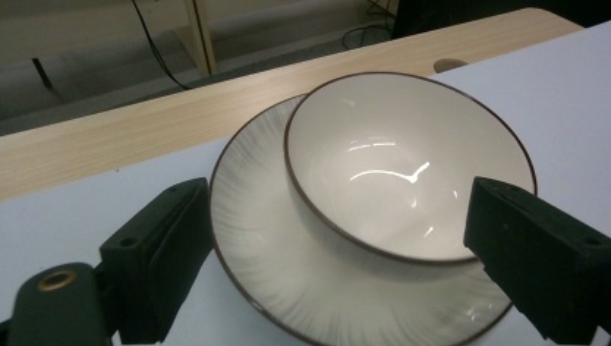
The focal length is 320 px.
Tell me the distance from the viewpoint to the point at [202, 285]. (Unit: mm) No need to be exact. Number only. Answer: 175
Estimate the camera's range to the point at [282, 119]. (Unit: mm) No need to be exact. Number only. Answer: 229
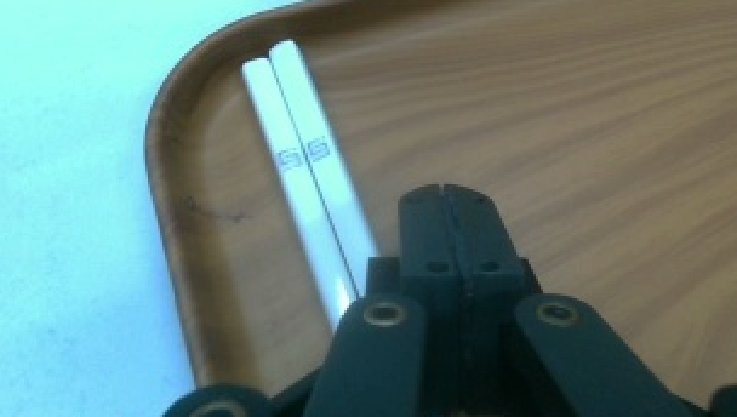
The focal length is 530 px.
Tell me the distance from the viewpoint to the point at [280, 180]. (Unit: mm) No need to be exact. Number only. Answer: 118
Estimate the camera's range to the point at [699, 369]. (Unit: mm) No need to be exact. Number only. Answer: 104
